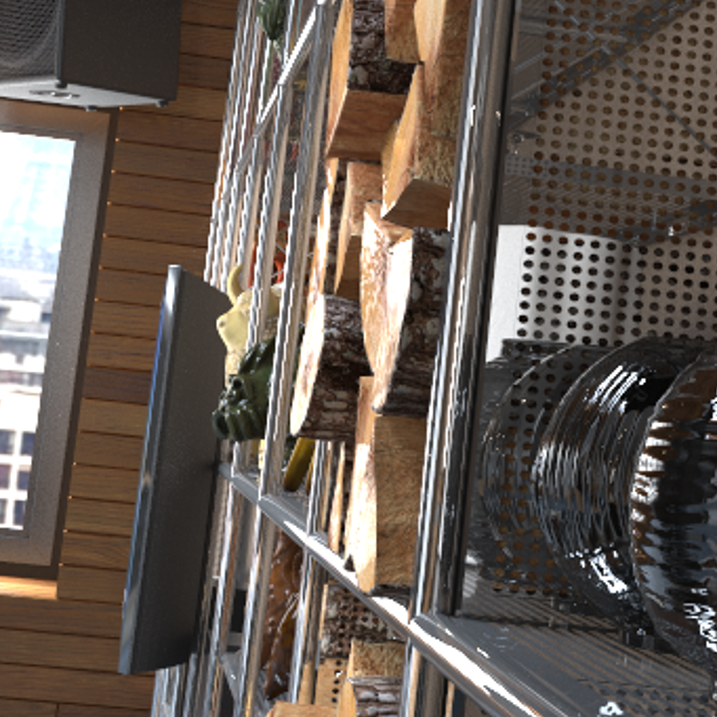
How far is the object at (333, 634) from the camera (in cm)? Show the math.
Endpoints: (262, 695), (373, 615)
Real size ≈ 16.4 cm
Apparent size = √((373 - 262)² + (695 - 615)²) = 137 px
Focal length ≈ 1860 px
Distance from the camera = focal length · real size / apparent size = 1860 · 16.4 / 137 = 222.7 cm
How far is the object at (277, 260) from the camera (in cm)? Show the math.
Endpoints: (281, 217), (281, 287)
Real size ≈ 17.1 cm
Apparent size = 287 - 217 = 70 px
Distance from the camera = focal length · real size / apparent size = 1860 · 17.1 / 70 = 454.4 cm
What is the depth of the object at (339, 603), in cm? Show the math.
Endpoints: (282, 532), (282, 672)
Real size ≈ 18.5 cm
Apparent size = 672 - 532 = 140 px
Distance from the camera = focal length · real size / apparent size = 1860 · 18.5 / 140 = 245.8 cm
